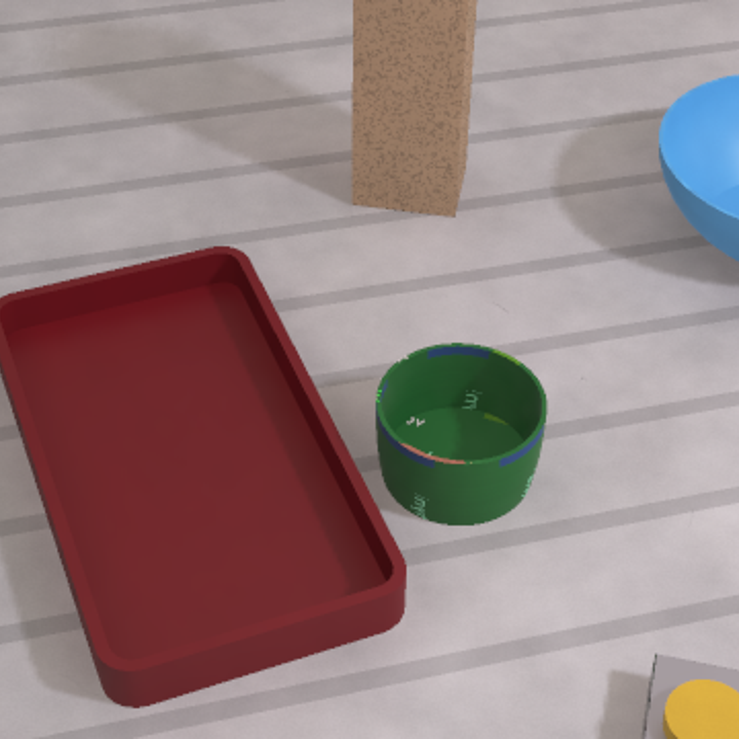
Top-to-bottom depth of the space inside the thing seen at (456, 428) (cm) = 3.3 centimetres
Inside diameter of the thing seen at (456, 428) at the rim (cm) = 6.3 centimetres
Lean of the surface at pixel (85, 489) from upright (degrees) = 90 degrees
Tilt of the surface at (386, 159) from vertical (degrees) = 0 degrees
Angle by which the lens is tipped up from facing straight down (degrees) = 46 degrees
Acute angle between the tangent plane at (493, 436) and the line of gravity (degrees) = 90 degrees
